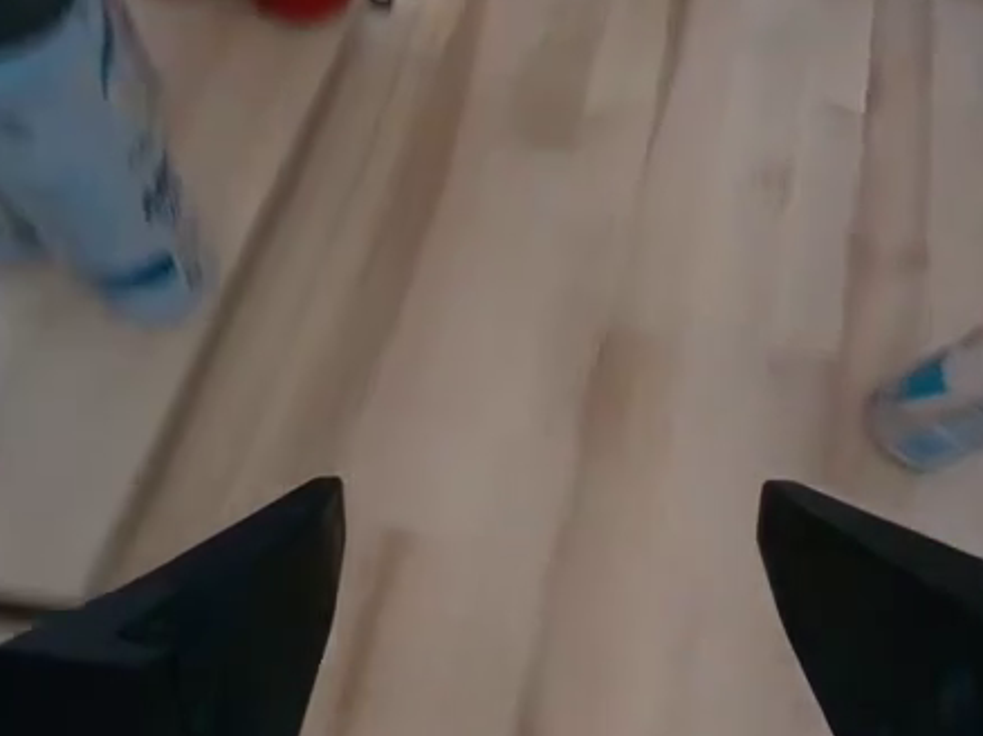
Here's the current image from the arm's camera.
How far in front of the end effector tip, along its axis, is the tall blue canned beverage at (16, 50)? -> 11.0 centimetres
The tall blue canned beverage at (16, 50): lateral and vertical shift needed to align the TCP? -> 13.7 centimetres left / 7.5 centimetres up
